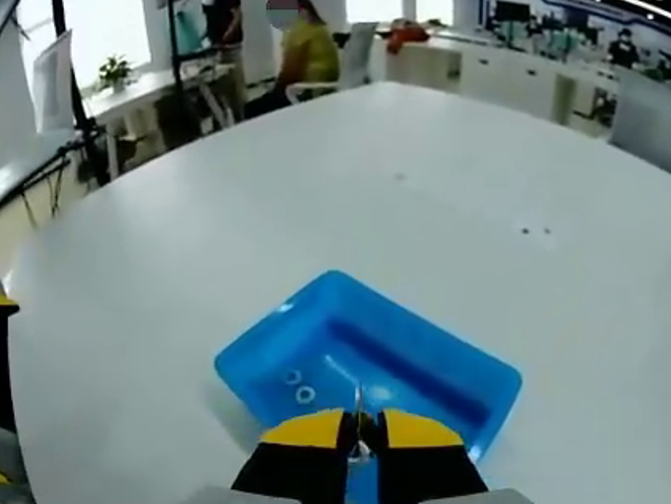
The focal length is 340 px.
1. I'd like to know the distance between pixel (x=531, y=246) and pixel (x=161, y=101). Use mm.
About 2752 millimeters
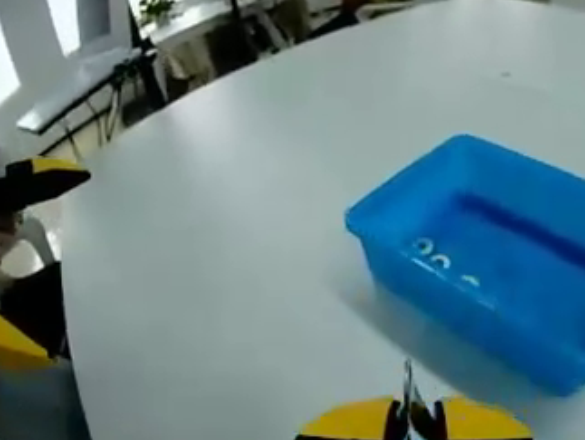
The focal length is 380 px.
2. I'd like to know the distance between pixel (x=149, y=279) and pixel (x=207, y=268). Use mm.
About 62 millimeters
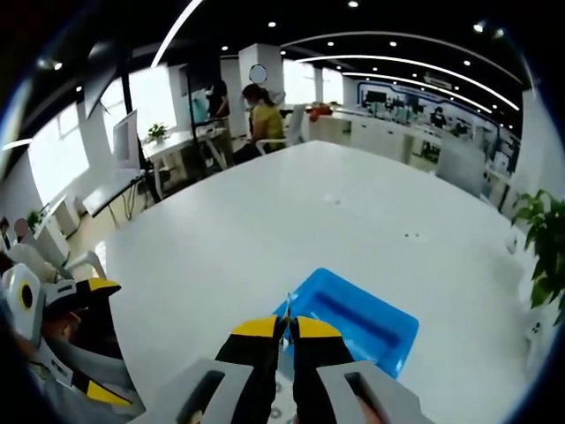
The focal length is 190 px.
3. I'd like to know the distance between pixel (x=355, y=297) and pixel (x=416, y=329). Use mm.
About 100 millimeters
